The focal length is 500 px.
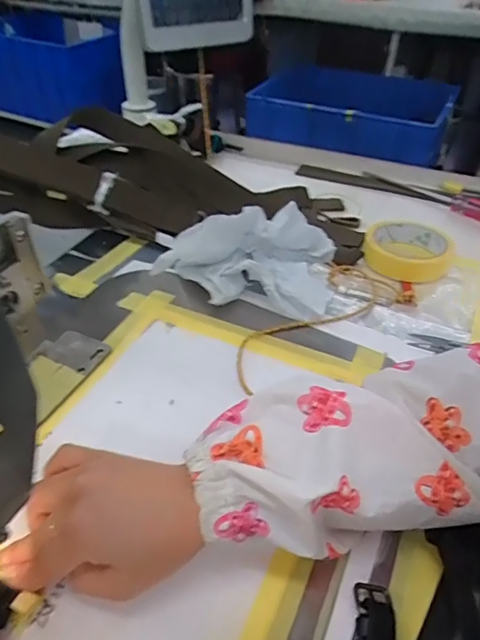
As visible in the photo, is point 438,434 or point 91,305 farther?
point 91,305

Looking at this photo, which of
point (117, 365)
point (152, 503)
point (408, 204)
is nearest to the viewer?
point (152, 503)

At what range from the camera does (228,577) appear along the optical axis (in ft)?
0.964

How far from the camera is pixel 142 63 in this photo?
2.322ft

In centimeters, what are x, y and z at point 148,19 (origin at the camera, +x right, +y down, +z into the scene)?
(-10.0, -32.7, 54.0)

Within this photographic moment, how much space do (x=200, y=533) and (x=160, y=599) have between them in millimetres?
62

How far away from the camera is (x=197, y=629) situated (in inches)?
10.86

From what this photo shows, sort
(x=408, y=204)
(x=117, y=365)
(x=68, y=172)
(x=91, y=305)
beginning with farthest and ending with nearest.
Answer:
(x=408, y=204) → (x=68, y=172) → (x=91, y=305) → (x=117, y=365)

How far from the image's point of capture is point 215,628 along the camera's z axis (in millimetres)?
276

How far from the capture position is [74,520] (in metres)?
0.250

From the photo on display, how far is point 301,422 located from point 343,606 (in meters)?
0.106

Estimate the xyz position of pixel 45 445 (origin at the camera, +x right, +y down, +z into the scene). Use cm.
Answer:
(-14.4, 9.3, 36.7)

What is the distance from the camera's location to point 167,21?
55.5 cm

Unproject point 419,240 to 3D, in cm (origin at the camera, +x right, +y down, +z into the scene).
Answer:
(21.4, -9.5, 59.0)

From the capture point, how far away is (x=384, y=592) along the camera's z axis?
0.281 meters

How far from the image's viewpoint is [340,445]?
265 millimetres

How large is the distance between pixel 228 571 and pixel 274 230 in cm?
28.9

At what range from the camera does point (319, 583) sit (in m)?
0.291

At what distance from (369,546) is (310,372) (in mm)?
159

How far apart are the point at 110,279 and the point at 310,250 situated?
0.207m

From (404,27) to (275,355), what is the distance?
7.701 ft

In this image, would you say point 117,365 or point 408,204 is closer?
point 117,365
